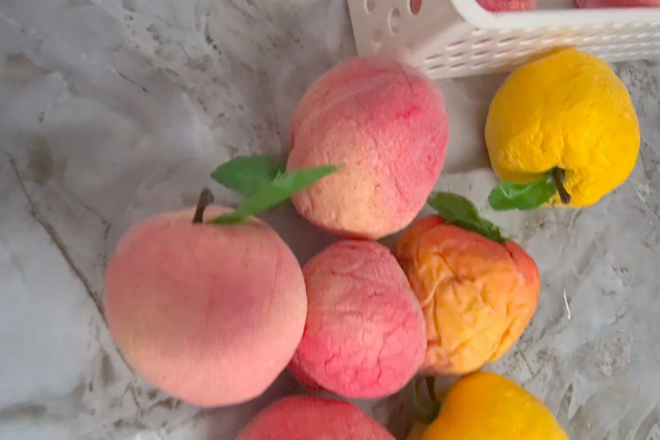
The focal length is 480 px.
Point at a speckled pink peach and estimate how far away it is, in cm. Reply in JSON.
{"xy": [372, 124], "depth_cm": 16.9}
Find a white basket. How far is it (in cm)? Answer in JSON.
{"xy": [420, 20], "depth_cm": 19.0}
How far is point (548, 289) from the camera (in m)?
0.298
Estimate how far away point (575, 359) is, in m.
0.309
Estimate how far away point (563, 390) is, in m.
0.305
